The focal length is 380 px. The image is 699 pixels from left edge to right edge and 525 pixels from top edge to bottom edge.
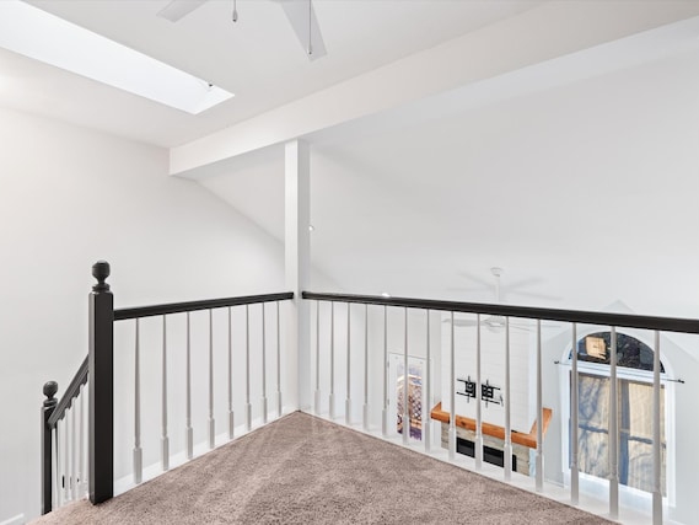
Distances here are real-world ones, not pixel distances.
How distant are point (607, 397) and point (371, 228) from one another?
3852 millimetres

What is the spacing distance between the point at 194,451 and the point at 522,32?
114 inches

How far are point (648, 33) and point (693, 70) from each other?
487 mm

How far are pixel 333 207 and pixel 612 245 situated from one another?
260 cm

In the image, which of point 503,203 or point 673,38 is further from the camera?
point 503,203

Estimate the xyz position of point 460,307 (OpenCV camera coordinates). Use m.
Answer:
(0.60, 0.25, 2.10)

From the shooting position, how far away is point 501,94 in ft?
7.29

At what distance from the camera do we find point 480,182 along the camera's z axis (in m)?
3.08

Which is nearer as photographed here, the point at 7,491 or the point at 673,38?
the point at 673,38

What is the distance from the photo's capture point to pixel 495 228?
3568 millimetres

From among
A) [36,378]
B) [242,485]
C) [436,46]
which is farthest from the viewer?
[36,378]

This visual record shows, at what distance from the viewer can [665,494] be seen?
4.72 metres

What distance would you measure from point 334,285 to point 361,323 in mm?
1016

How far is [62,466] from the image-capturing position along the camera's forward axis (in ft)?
9.35

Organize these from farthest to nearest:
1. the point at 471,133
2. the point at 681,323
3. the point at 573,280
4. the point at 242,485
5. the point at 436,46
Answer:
the point at 573,280, the point at 471,133, the point at 436,46, the point at 242,485, the point at 681,323

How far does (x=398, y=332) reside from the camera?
21.7 ft

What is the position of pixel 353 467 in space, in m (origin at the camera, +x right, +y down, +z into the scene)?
(0.02, 1.08, 2.02)

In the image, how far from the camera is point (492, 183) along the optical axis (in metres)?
3.05

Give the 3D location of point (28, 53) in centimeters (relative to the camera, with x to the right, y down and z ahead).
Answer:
(-192, -125, 225)

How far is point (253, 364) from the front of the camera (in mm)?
5028

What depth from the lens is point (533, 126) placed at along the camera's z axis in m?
2.49

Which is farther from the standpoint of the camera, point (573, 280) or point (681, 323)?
point (573, 280)

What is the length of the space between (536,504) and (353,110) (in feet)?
7.89
